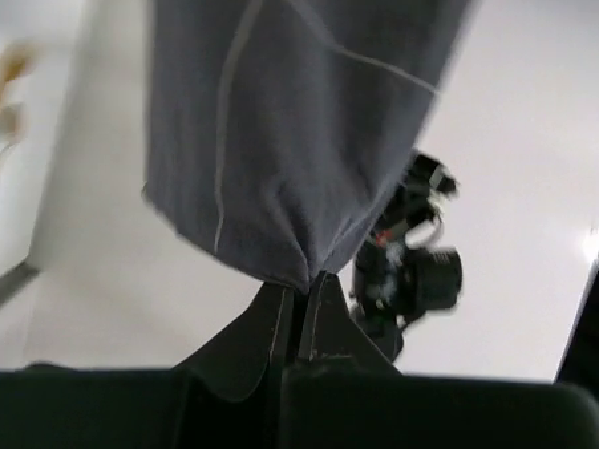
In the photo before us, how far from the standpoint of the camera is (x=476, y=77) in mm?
857

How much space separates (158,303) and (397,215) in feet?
1.791

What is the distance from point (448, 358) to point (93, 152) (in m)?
0.715

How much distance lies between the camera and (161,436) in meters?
0.037

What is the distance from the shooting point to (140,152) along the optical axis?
0.861 m

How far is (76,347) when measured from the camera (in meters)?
0.936

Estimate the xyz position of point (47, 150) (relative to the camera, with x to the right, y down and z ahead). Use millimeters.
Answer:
(-377, -110, 793)

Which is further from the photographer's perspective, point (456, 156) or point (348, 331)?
point (456, 156)

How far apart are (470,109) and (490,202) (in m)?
0.166

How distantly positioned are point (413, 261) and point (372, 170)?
1.458 ft

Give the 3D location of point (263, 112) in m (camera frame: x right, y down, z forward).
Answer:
(-0.010, -0.031, 0.143)

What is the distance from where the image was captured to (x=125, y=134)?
0.852 m

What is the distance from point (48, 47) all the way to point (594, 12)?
2.759 ft

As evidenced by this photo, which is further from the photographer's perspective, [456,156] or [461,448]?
[456,156]

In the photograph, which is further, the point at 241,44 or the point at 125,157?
the point at 125,157

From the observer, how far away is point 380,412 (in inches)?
1.29

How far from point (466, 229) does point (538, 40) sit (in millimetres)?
337

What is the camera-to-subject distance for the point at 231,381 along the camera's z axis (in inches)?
2.84

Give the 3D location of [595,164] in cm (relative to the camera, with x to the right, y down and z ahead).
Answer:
(52.3, -10.7, 89.3)

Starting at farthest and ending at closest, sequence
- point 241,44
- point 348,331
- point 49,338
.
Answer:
point 49,338 → point 241,44 → point 348,331

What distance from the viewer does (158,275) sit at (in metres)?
0.915

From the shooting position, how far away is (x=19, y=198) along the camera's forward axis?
0.739m

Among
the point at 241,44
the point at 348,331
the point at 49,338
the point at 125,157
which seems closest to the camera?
the point at 348,331
